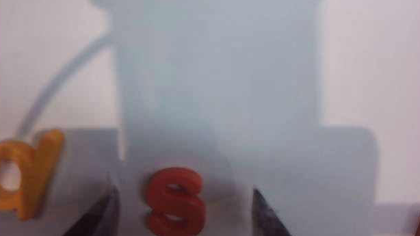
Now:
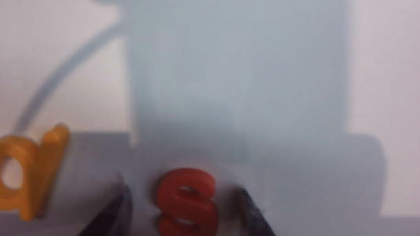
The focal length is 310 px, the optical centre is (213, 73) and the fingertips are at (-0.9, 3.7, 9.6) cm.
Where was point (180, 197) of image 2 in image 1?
[169, 195]
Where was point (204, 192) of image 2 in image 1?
[191, 189]
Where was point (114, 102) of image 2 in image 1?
[105, 107]
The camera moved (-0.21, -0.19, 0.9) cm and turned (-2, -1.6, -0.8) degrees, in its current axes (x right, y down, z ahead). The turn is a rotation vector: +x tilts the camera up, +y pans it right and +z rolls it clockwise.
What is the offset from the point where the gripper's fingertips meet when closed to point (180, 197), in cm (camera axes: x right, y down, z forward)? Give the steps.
Same point in image 1: (169, 195)
Lens distortion: small
Corrected for the turn = (169, 195) rotated by (2, 1.6, 0.8) degrees = (177, 182)
Shift in y = 182 - 197 = -15 px
Pixels from centre = 182 - 73 = 109 px
Depth = (focal length * move down - pixels from centre * move ahead) / shift = (310 * (-0.19) - 109 * 0.9) / (-15) = (-58.9 - 98.1) / (-15) = -157 / (-15) = 10.5 cm
Right of the camera = (x - centre x) * depth / focal length = (180 - 213) * 10.5 / 310 = -1.1 cm
Down from the camera = (y - centre y) * depth / focal length = (197 - 73) * 10.5 / 310 = 4.2 cm
From the fingertips = (right, down, depth) - fingertips = (-1.1, 4.2, 10.5) - (-0.9, 3.7, 9.6) = (-0.2, 0.5, 0.9) cm
Between the fingers? maybe
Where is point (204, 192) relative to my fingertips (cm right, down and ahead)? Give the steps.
Same point in image 1: (191, 189)
Lens distortion: small
Corrected for the turn = (191, 189) rotated by (2, 1.6, 0.8) degrees = (198, 176)
Shift in y = 176 - 192 = -16 px
Pixels from centre = 176 - 73 = 103 px
Depth = (focal length * move down - pixels from centre * move ahead) / shift = (310 * (-0.19) - 103 * 0.9) / (-16) = (-58.9 - 92.7) / (-16) = -151.6 / (-16) = 9.5 cm
Right of the camera = (x - centre x) * depth / focal length = (204 - 213) * 9.5 / 310 = -0.3 cm
Down from the camera = (y - centre y) * depth / focal length = (192 - 73) * 9.5 / 310 = 3.6 cm
From the fingertips = (right, down, depth) - fingertips = (-0.3, 3.6, 9.5) - (-0.9, 3.7, 9.6) = (0.6, -0.1, -0.1) cm
Between the fingers? yes
